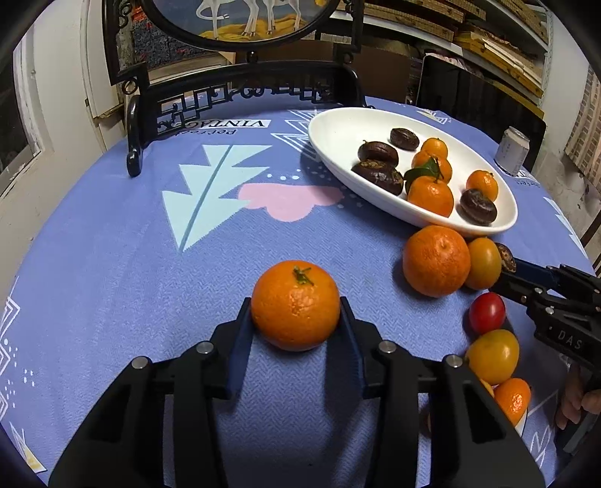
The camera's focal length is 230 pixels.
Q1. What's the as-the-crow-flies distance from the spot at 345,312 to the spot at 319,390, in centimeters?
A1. About 4.3 cm, straight-line.

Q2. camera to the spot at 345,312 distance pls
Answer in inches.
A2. The spot at 345,312 sits about 4.2 in away.

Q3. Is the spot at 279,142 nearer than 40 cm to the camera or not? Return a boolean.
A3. true

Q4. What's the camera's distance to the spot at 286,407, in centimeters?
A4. Looks like 9.4 cm.

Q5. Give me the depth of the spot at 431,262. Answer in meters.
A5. The depth is 0.117 m.

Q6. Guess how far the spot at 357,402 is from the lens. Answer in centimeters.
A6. I'd estimate 9.6 cm.

